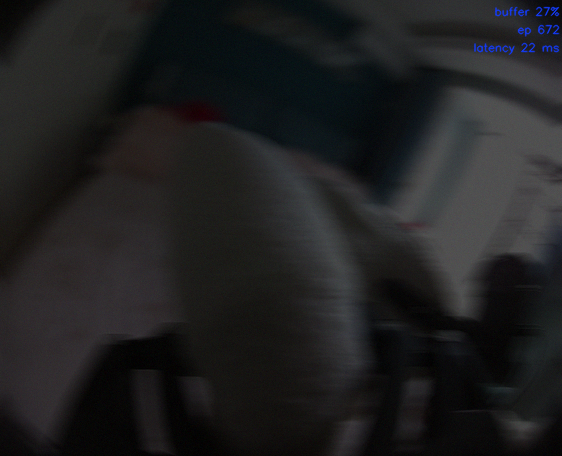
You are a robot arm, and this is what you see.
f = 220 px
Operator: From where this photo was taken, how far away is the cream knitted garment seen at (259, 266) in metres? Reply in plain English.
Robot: Seen from the camera, the cream knitted garment seen at (259, 266) lies at a depth of 0.065 meters.
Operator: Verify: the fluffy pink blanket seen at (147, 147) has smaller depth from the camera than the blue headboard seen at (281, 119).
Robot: yes
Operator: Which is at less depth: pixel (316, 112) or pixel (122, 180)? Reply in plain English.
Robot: Of pixel (316, 112) and pixel (122, 180), the lower depth value goes to pixel (122, 180).
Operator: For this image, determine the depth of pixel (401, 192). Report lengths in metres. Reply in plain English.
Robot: Pixel (401, 192) has a depth from the camera of 2.018 meters.
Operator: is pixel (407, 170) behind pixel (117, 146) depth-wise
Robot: yes
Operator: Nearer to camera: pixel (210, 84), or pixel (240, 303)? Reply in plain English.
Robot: Looking at pixel (210, 84) and pixel (240, 303), what sits nearer the lens is pixel (240, 303).
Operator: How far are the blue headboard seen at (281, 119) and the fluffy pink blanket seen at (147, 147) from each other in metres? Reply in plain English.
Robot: The distance separating the blue headboard seen at (281, 119) and the fluffy pink blanket seen at (147, 147) is roughly 1.261 meters.
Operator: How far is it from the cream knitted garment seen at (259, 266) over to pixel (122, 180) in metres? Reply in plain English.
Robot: In the real scene, the cream knitted garment seen at (259, 266) and pixel (122, 180) are separated by 0.885 meters, point to point.
